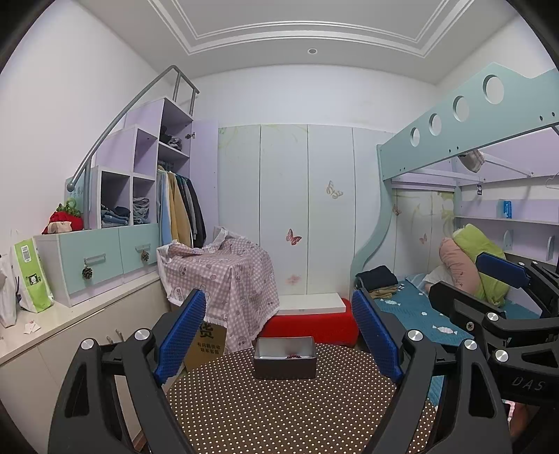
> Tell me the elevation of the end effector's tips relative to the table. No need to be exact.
34 centimeters.
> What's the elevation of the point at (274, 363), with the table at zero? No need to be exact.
6 centimeters.
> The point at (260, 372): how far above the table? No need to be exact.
3 centimeters.
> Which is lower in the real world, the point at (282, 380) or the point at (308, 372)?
The point at (282, 380).
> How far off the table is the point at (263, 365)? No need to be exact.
5 centimeters.
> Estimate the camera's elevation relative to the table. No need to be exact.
38 centimeters.
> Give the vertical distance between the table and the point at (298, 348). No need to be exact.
4 centimeters.
